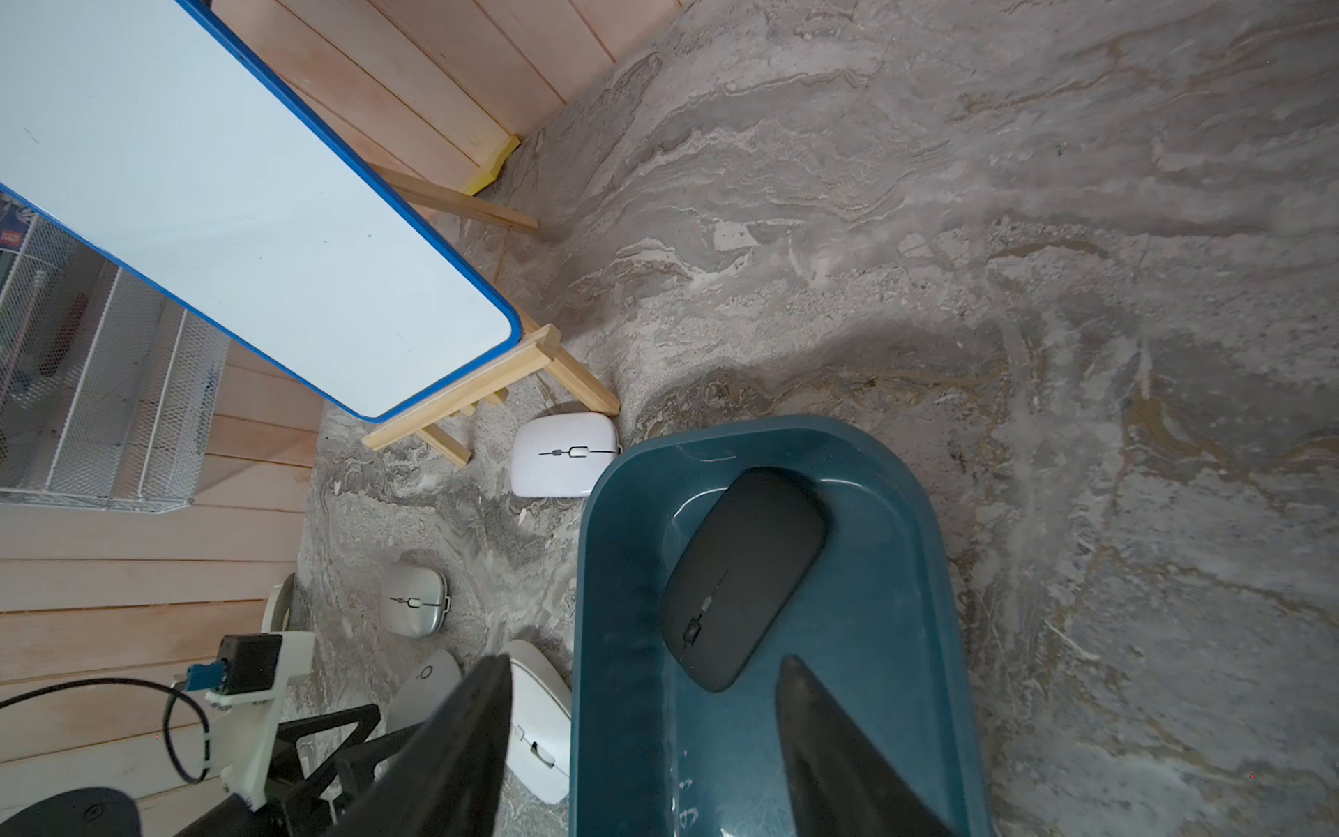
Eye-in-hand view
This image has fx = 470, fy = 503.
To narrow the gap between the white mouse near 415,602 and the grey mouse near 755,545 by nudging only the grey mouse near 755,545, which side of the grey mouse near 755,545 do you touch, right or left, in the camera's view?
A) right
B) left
A
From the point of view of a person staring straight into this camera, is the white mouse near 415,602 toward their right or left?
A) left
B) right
B
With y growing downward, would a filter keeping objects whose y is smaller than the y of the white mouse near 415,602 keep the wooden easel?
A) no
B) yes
B
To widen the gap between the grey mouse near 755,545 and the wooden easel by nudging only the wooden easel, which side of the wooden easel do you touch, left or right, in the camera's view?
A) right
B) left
A
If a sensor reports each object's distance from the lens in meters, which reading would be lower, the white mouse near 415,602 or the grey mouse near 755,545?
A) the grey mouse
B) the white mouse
A
